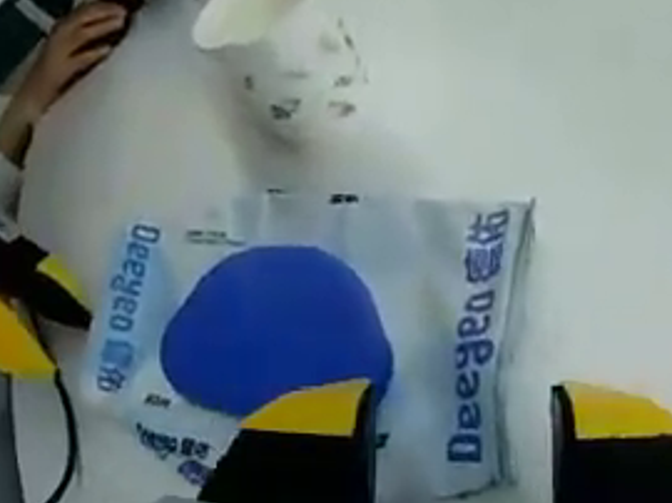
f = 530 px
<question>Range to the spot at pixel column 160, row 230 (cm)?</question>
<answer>Approx. 26.5 centimeters</answer>
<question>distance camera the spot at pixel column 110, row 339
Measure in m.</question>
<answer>Approx. 0.244 meters</answer>
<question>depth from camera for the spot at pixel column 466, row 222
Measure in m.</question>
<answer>Approx. 0.184 meters</answer>
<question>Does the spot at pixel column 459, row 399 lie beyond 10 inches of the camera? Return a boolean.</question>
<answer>False</answer>
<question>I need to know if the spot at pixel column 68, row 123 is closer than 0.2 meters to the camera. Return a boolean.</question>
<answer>False</answer>
